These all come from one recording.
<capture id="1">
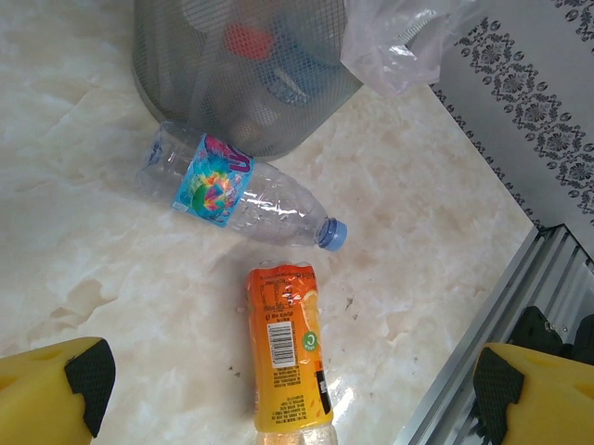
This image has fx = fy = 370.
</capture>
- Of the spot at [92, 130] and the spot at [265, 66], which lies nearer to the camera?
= spot at [265, 66]
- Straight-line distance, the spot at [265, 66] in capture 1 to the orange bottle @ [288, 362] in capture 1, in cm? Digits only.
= 22.3
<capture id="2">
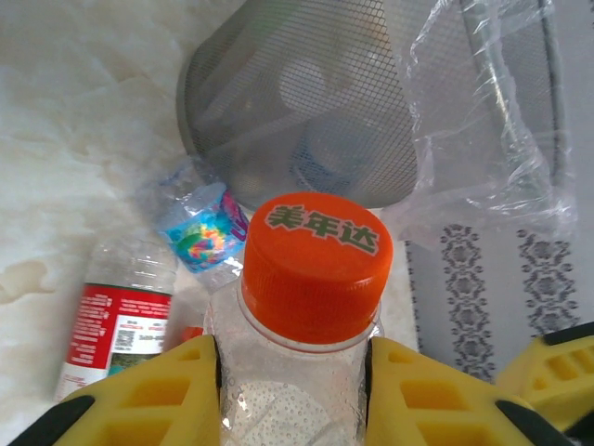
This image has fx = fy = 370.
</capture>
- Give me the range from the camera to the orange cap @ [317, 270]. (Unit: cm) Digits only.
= 6.4
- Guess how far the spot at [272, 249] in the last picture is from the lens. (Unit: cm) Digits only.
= 6.7
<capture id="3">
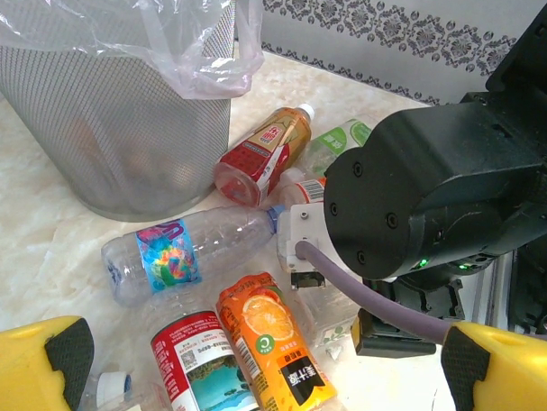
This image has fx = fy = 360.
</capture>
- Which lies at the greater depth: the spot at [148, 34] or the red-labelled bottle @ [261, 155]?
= red-labelled bottle @ [261, 155]
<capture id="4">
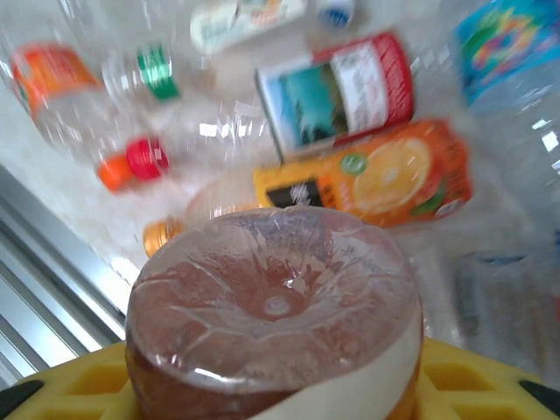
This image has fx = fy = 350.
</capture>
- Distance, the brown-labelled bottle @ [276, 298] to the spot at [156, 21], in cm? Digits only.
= 31.5
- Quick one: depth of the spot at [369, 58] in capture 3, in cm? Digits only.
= 67.9
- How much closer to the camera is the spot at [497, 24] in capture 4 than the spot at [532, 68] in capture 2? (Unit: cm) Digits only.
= 14.9
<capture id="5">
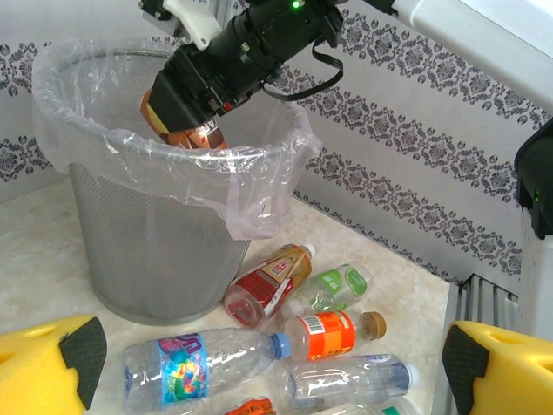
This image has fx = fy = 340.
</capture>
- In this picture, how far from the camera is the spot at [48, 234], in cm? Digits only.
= 51.3
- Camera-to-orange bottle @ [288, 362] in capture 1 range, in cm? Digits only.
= 27.7
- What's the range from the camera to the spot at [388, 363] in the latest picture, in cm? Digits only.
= 43.6
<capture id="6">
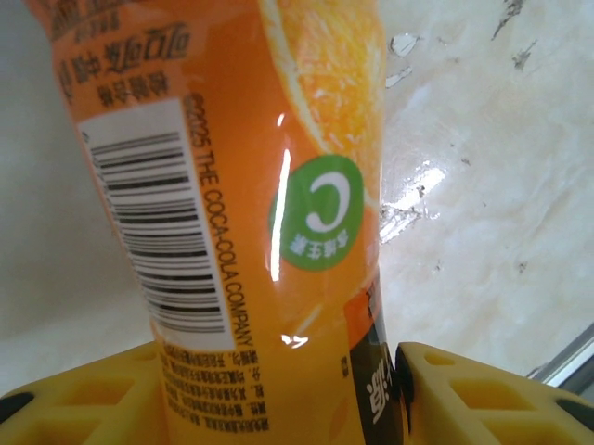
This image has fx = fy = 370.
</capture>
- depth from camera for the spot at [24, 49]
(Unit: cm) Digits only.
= 9.4
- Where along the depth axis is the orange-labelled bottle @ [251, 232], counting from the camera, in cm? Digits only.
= 4.8
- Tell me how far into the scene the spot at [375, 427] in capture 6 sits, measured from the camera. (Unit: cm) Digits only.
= 6.3
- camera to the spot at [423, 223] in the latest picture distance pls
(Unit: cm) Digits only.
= 12.9
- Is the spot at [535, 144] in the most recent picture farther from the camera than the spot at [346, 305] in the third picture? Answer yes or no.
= No
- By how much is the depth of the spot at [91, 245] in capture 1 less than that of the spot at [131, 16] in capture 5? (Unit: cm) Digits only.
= 28.5
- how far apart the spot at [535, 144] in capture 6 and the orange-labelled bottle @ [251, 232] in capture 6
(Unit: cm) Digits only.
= 12.8
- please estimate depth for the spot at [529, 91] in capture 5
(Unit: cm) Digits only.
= 24.9
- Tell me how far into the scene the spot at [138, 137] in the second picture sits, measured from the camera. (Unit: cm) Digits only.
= 32.8
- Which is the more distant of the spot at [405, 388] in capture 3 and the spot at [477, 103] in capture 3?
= spot at [405, 388] in capture 3
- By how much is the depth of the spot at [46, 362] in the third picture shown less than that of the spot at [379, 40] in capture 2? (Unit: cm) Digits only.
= 12.1
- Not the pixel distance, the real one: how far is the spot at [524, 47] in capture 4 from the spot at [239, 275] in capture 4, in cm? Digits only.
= 21.5
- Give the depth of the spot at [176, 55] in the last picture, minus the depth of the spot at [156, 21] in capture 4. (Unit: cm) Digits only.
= -25.7
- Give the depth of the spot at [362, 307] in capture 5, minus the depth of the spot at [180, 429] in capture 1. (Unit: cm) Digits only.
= 29.0
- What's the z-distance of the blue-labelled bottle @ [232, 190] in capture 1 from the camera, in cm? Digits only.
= 29.7
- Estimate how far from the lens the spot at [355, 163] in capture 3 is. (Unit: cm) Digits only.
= 14.9
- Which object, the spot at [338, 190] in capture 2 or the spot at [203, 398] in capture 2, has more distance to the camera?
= spot at [338, 190] in capture 2
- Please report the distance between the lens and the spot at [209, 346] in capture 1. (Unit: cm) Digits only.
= 31.0
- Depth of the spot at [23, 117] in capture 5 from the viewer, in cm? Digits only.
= 50.8
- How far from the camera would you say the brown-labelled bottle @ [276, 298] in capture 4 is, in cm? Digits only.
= 6.8
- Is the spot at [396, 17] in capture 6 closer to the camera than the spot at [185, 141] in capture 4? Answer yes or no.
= Yes
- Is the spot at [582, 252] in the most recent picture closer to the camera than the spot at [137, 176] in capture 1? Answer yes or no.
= Yes
